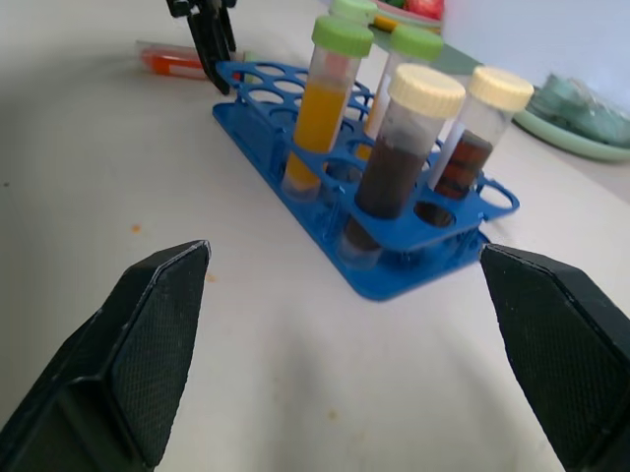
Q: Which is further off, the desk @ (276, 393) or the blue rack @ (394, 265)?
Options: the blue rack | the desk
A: the blue rack
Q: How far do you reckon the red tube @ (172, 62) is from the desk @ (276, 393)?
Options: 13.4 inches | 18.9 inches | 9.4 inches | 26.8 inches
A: 13.4 inches
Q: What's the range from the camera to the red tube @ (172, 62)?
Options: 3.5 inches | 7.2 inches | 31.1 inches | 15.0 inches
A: 15.0 inches
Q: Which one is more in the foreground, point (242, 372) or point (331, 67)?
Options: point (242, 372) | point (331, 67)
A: point (242, 372)
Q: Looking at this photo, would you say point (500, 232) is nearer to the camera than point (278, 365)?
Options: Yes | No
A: No
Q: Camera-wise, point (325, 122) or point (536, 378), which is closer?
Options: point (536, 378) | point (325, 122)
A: point (536, 378)
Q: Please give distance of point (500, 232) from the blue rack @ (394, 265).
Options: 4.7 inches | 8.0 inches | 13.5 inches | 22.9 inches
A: 4.7 inches
